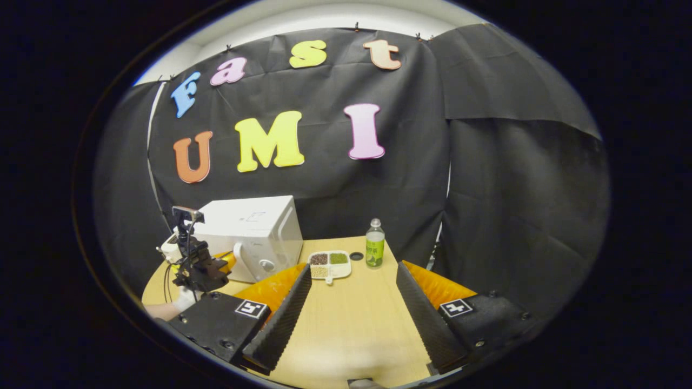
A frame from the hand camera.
From the viewpoint of this photo, the microwave near (254, 232) is 39.0 centimeters away.
From where the picture was taken, the green-labelled bottle near (373, 245) is about 52.6 centimeters away.
The wooden table near (351, 329) has a depth from the camera of 31.6 centimeters.
The 3D distance between the microwave near (254, 232) and the green-labelled bottle near (373, 245) comes to 35.5 centimeters.
The point at (332, 261) is at a depth of 60.6 centimeters.
The distance from the point at (249, 248) to the wooden table near (351, 329) is 35.9 centimeters.
